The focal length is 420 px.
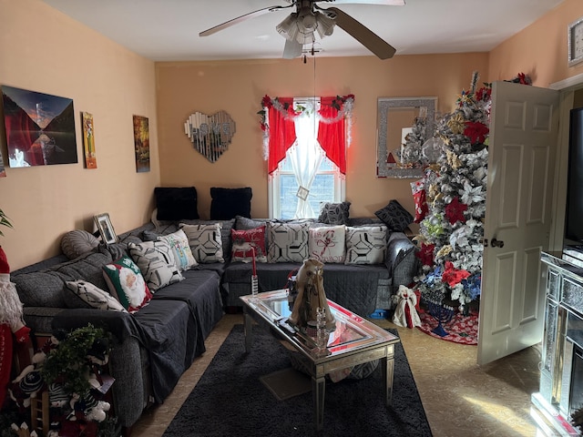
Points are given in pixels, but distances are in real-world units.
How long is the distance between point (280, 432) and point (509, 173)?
7.39 ft

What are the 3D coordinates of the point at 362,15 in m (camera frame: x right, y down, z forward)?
(0.55, -1.59, 3.31)

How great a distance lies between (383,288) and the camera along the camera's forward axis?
12.9 feet

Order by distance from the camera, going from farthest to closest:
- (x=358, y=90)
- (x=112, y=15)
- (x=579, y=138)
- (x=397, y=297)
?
(x=358, y=90) > (x=397, y=297) > (x=112, y=15) > (x=579, y=138)

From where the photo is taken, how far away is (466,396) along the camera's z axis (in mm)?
2703

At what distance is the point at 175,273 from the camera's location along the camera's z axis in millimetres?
3615

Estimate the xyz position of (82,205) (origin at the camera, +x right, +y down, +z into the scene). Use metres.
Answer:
(-1.74, -0.11, 3.51)

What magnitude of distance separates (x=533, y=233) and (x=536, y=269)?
30 centimetres

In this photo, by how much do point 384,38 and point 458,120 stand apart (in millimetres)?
1070

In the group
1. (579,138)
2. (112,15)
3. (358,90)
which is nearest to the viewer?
(579,138)

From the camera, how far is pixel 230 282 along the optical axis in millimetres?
4078

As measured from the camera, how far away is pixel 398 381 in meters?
2.87

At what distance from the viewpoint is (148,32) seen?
3695 mm

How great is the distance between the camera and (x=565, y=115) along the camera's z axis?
3.08 metres

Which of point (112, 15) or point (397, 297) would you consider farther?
point (397, 297)

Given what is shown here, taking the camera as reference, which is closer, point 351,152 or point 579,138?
point 579,138

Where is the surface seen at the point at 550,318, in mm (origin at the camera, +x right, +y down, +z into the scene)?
(1561, 601, 2547)

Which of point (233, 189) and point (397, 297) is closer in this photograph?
point (397, 297)

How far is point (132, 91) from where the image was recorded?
14.3 feet

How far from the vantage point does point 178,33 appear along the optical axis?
3.73 meters

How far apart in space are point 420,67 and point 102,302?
3909 mm

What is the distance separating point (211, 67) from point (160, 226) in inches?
74.2

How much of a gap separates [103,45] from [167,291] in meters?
2.29
